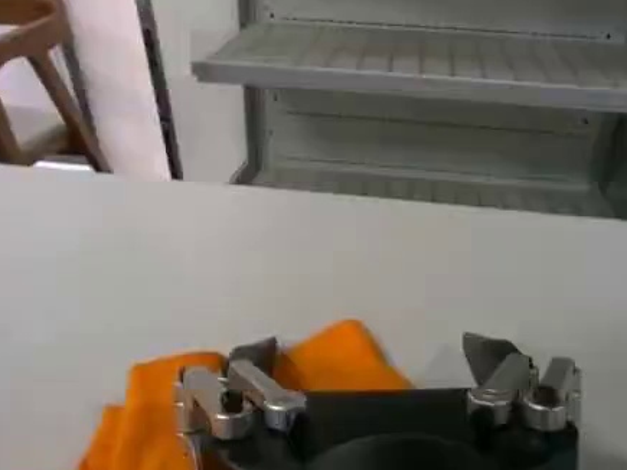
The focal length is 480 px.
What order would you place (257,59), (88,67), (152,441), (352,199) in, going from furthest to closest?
(88,67) > (257,59) > (352,199) > (152,441)

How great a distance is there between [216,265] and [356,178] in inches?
40.88

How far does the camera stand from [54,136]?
1320 millimetres

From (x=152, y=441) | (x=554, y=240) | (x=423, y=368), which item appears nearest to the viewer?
(x=152, y=441)

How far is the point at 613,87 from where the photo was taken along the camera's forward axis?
2.540 feet

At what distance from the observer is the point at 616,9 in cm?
99.2

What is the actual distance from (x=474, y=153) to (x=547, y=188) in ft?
0.705

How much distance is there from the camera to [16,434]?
0.193 m

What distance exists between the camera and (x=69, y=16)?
1554 mm

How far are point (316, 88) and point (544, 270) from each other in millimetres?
672

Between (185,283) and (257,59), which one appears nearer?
(185,283)

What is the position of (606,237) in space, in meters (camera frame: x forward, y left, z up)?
(0.293, -0.191, -0.001)

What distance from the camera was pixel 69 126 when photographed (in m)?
1.333

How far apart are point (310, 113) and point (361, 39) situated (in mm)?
275

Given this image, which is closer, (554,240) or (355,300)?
(355,300)

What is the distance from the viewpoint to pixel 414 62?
0.884m

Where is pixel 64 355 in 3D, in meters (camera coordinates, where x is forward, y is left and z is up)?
(0.227, 0.113, -0.055)

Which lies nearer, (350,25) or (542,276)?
(542,276)

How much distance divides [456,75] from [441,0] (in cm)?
36.1

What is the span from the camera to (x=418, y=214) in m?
0.322

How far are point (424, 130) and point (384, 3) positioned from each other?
1.016ft

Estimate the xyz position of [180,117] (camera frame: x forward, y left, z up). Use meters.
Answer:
(0.918, 0.243, 0.217)

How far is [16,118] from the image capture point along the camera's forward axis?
140.7 centimetres
